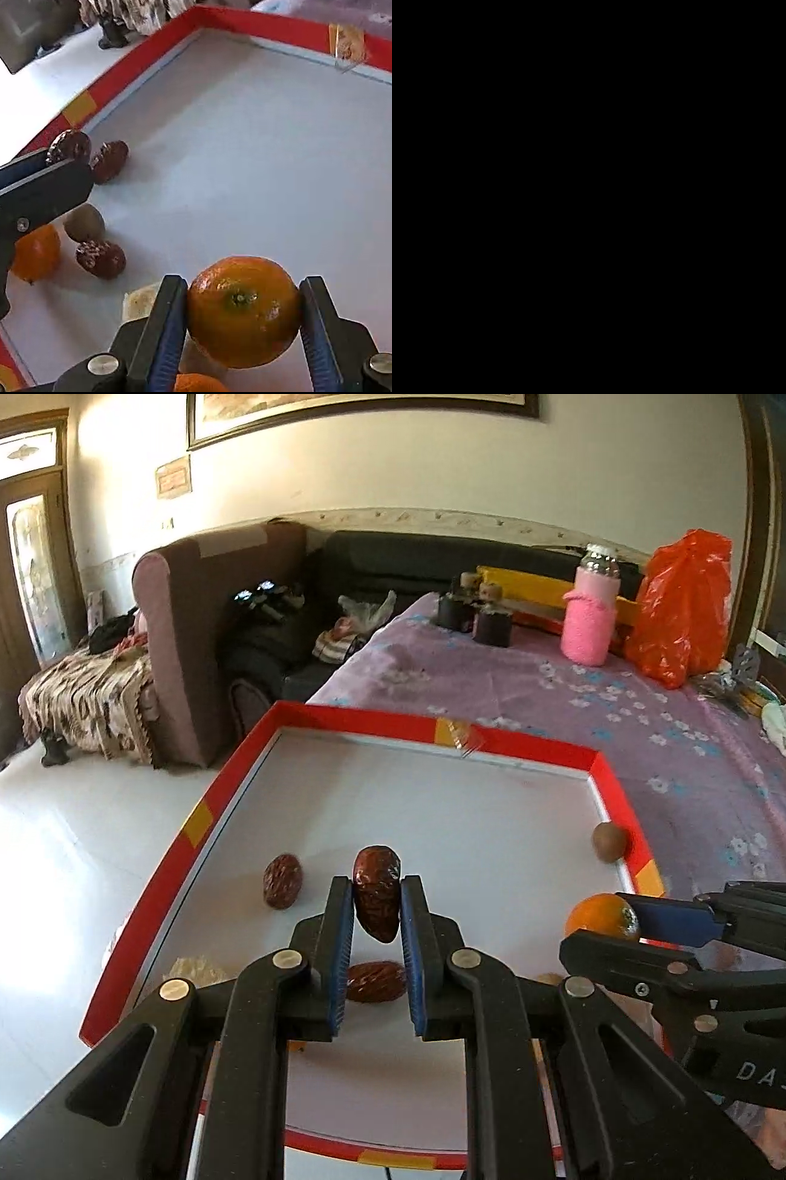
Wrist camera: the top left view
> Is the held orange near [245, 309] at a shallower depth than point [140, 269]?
Yes
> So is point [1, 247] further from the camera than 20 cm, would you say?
No
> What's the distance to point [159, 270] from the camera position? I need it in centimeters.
It's 19.3 cm away.
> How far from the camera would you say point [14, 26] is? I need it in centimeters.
The depth is 261.5 cm.
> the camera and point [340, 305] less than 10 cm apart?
No
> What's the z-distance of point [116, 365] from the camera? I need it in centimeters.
About 8.0 cm.
